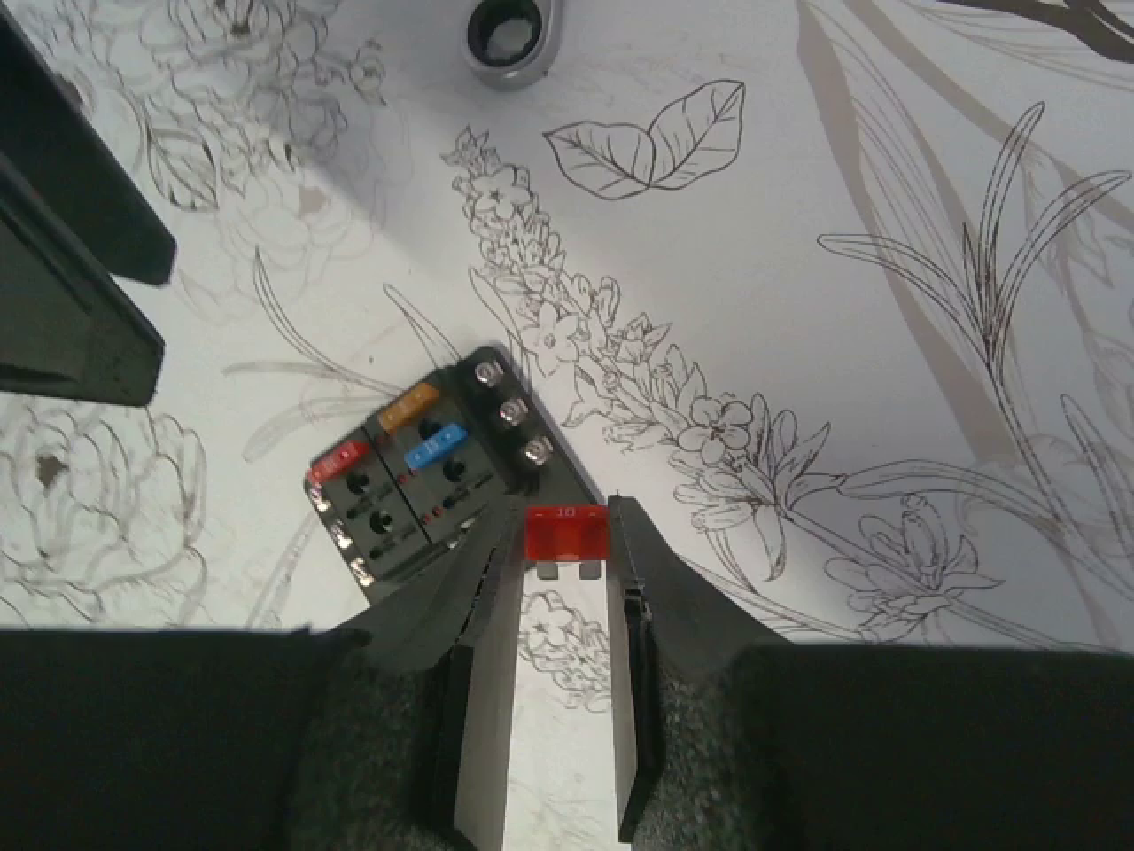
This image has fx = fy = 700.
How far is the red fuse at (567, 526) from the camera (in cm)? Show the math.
Physical size ≈ 1.3 cm
Edges: (567, 506), (567, 561)
Apparent size = 561 - 506 = 55 px
Distance from the camera = focal length * physical size / apparent size = 700 * 1.3 / 55 = 16.5 cm
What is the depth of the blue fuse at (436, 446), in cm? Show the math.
Physical size ≈ 2.1 cm
Edges: (408, 467), (463, 428)
Apparent size = sqrt((463 - 408)^2 + (467 - 428)^2) = 67 px
Distance from the camera = focal length * physical size / apparent size = 700 * 2.1 / 67 = 21.9 cm
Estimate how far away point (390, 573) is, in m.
0.223
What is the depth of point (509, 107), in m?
0.238
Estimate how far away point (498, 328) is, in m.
0.236
